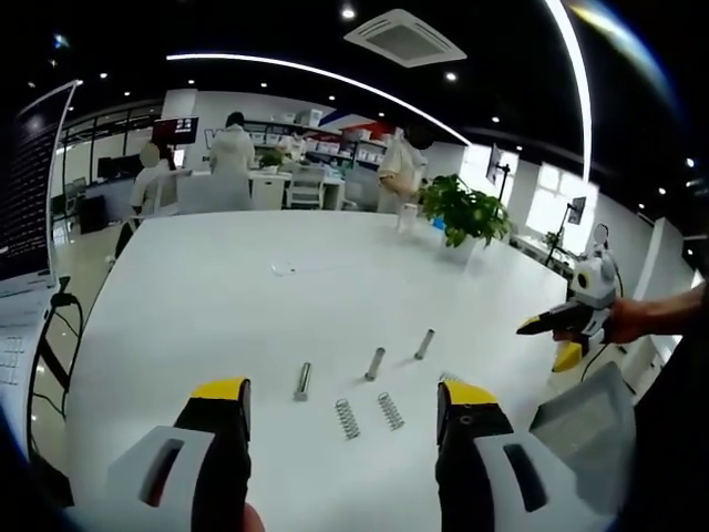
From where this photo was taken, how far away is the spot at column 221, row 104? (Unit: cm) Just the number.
373.8

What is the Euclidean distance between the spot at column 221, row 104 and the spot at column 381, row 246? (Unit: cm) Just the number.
573.4

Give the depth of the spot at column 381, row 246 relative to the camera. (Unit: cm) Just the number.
85.7

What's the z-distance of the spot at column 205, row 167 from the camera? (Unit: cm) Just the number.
432.1

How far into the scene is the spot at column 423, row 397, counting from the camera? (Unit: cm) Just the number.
29.4

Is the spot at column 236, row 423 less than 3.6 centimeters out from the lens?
no

